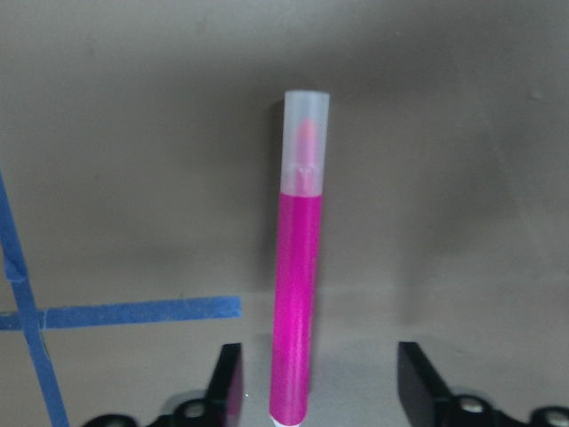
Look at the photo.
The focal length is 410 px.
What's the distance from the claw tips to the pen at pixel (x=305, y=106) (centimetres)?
9.7
